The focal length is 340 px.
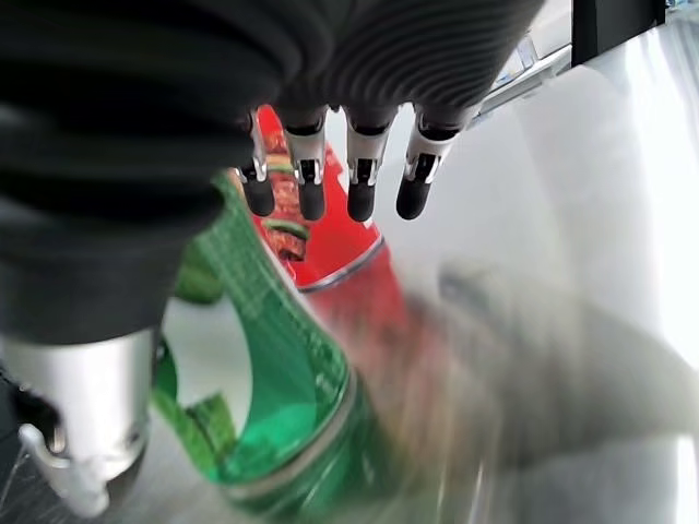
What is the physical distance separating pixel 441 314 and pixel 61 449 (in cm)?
16.0

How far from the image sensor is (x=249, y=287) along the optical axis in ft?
0.464

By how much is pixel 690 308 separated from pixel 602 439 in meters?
0.063

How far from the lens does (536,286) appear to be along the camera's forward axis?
16.8cm

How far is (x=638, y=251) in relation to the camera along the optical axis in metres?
0.153

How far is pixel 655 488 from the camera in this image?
92mm

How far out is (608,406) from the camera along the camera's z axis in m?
0.114

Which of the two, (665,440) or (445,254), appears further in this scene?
(445,254)

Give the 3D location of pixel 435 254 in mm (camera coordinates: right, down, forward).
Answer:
(68, -16, 229)

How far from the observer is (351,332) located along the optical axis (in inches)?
7.86

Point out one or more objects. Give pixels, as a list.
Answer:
- green can [294, 381]
- red can [329, 247]

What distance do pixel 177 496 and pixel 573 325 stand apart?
196 mm

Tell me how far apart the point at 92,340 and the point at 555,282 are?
18.0 cm

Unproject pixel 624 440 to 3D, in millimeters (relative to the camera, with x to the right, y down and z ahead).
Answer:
(88, 49, 104)

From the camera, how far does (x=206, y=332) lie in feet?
0.432

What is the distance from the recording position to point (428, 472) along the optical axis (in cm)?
12.7

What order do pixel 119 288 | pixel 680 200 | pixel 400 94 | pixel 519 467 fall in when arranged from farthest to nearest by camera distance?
pixel 680 200 > pixel 519 467 > pixel 400 94 > pixel 119 288

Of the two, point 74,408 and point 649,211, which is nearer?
point 74,408
